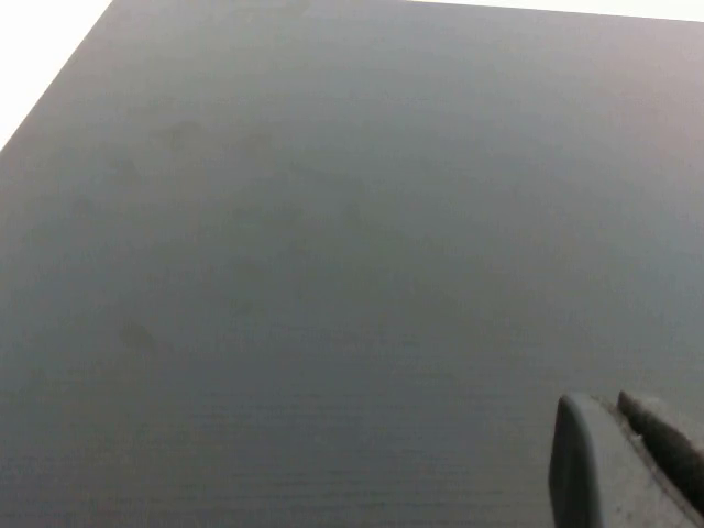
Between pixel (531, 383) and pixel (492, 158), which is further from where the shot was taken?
pixel (492, 158)
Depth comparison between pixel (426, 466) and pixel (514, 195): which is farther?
pixel (514, 195)
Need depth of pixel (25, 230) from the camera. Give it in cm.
28.1
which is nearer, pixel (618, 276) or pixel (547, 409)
pixel (547, 409)
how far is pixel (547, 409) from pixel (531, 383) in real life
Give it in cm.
1.1
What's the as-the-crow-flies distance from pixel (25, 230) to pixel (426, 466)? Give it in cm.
19.2
